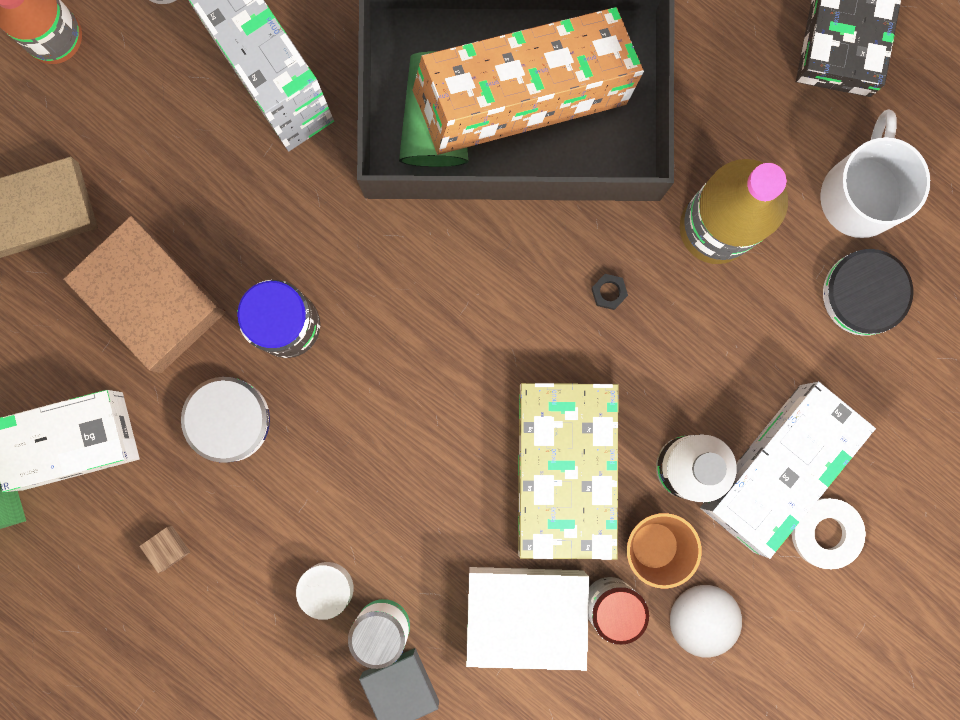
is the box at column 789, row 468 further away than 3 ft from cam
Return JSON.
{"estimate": true}
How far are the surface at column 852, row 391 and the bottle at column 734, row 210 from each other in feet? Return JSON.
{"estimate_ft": 1.0}
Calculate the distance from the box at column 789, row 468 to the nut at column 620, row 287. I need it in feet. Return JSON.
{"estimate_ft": 0.8}
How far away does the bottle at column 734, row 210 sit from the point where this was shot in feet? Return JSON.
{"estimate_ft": 5.0}
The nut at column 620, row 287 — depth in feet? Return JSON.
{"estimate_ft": 5.6}
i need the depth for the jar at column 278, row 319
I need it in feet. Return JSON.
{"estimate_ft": 5.2}
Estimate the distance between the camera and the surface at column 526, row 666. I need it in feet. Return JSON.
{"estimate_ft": 5.3}
